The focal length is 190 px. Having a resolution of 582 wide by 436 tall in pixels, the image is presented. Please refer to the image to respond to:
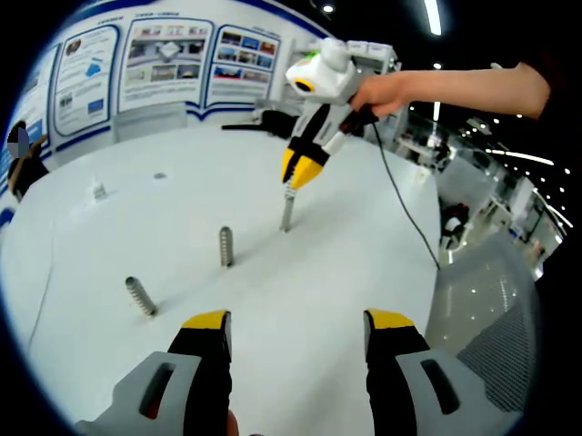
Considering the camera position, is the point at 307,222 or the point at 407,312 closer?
the point at 407,312

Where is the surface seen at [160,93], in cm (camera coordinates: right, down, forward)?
(-133.5, -129.0, 124.3)

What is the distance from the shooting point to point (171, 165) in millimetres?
432

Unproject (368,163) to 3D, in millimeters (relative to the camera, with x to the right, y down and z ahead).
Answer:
(349, -279, 830)

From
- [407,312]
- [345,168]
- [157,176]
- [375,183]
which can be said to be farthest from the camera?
[345,168]

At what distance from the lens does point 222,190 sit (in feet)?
1.237

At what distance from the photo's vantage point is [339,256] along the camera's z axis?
28.8 centimetres

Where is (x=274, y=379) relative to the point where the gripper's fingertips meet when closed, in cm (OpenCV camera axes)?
(-2.2, 8.7, 1.9)

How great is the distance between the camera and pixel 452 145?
12.565 feet

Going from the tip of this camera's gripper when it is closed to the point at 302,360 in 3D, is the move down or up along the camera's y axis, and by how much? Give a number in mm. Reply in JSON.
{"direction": "down", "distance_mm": 78}

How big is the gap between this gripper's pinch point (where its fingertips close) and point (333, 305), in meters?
0.118

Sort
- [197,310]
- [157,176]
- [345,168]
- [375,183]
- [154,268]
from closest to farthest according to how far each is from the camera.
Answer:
[197,310]
[154,268]
[157,176]
[375,183]
[345,168]

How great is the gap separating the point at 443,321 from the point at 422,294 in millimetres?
62

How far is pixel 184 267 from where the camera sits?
0.213 meters

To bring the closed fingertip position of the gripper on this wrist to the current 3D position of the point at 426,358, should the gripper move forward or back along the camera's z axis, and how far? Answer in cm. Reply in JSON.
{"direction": "back", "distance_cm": 6.7}

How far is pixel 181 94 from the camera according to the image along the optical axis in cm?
143.8

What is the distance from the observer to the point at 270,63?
193.2 cm

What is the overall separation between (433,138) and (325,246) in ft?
19.159

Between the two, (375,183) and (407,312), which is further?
(375,183)

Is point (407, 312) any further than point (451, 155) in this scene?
No

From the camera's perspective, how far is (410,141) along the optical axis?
14.113 feet

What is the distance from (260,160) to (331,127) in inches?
15.06

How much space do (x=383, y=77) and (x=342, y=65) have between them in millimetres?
83

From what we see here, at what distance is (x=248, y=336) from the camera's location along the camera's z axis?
16.6cm

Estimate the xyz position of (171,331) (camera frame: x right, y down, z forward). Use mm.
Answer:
(-126, 111, 144)

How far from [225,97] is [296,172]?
230.7cm

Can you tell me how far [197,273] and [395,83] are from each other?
1.197 ft
